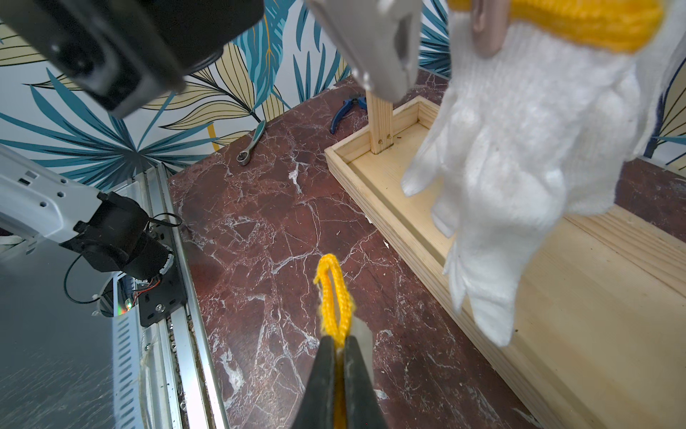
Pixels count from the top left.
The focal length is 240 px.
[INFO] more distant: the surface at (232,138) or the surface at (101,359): The surface at (232,138).
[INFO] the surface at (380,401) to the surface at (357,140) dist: 0.388 m.
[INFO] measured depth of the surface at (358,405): 0.063 m.
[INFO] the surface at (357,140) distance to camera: 0.475 m.
